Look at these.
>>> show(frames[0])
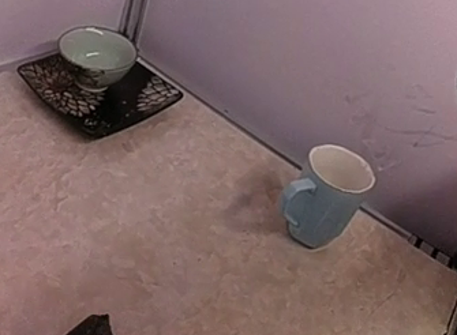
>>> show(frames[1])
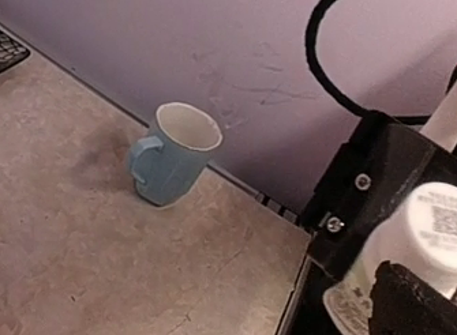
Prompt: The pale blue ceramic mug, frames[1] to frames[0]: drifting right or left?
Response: Right

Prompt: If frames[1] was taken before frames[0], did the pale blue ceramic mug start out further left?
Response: Yes

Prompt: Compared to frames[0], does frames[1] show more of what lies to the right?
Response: Yes

